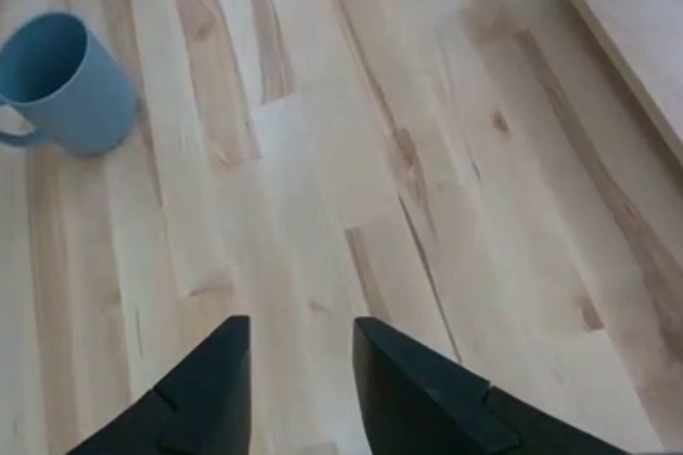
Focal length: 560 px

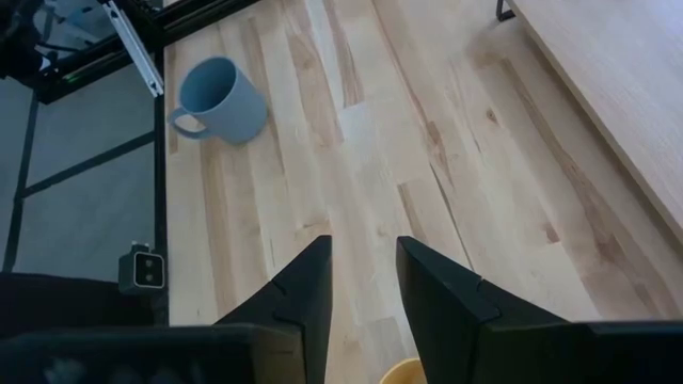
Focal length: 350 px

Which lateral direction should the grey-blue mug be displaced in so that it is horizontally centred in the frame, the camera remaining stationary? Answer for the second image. right
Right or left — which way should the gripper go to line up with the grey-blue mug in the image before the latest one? left
